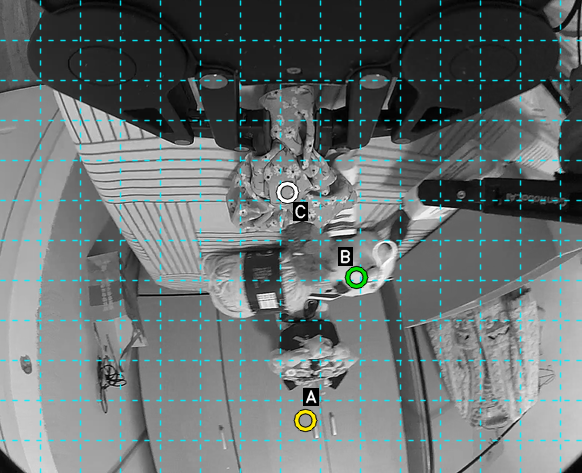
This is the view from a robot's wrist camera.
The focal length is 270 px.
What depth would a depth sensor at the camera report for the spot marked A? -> 0.835 metres
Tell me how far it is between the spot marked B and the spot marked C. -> 0.183 metres
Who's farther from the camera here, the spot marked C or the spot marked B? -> the spot marked B
